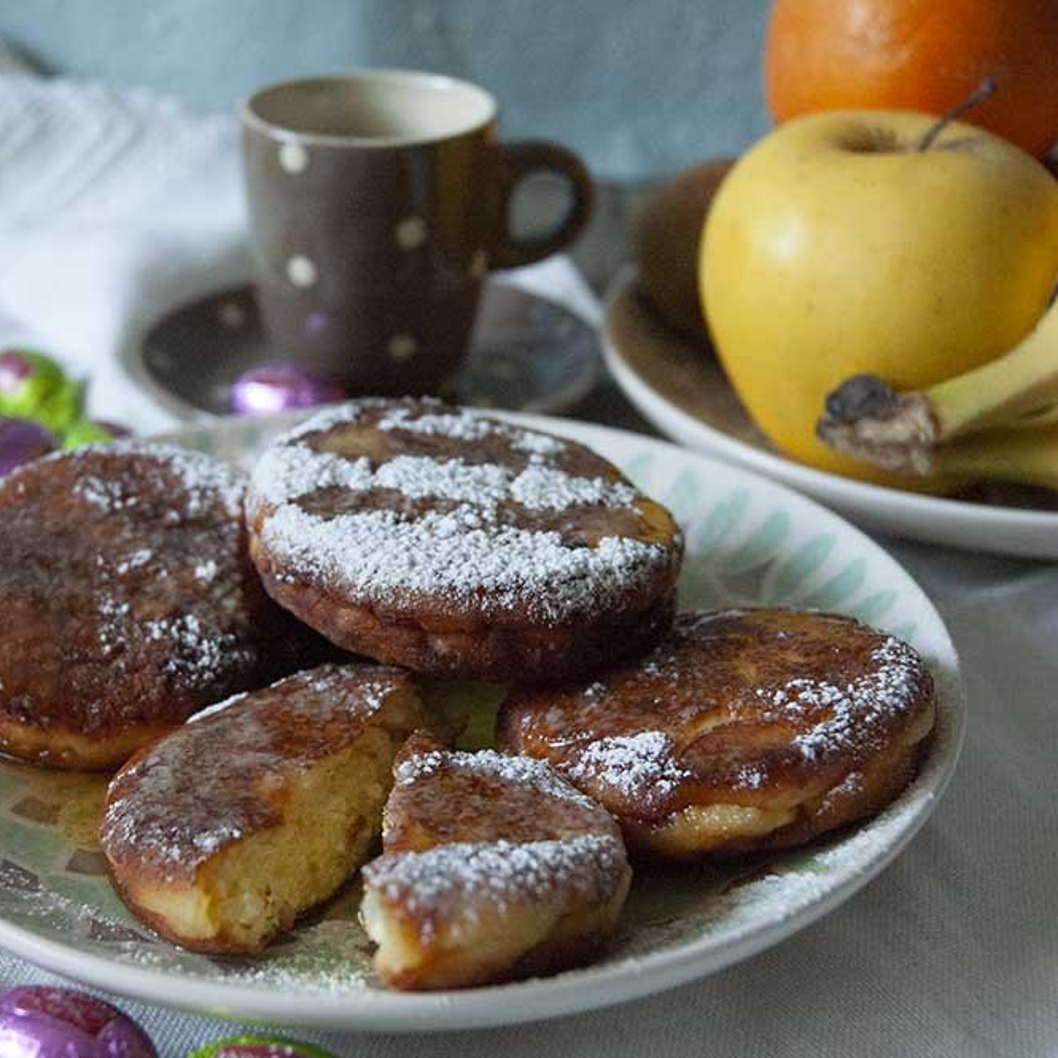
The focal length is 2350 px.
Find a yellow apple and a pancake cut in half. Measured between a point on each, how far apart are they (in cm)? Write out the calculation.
Yellow apple: at (874, 263), depth ≈ 53.3 cm
Pancake cut in half: at (258, 805), depth ≈ 42.2 cm
Gap in the image plane ≈ 17.2 cm
Depth gap = 53.3 - 42.2 = 11.1 cm
Distance = sqrt(gap in the image plane^2 + depth gap^2) = sqrt(17.2^2 + 11.1^2) = 20.5 cm
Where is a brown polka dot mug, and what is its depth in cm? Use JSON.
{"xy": [387, 220], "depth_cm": 60.2}
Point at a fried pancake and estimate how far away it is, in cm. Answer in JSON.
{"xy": [460, 543], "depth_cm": 45.8}
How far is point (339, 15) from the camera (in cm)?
81.1
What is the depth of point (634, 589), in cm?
45.3
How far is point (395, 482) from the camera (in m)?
0.481
